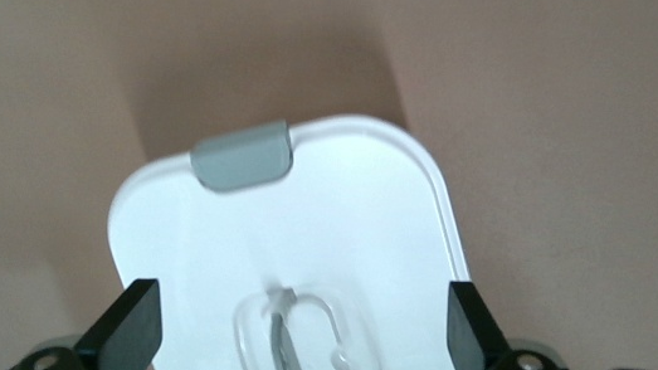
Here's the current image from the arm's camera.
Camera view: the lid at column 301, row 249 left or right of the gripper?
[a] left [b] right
a
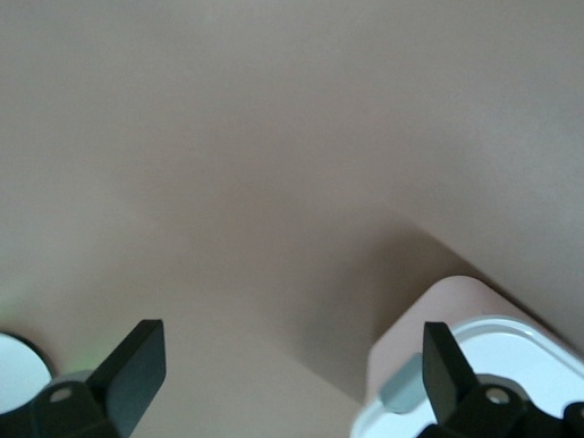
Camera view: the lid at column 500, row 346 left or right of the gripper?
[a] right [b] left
a
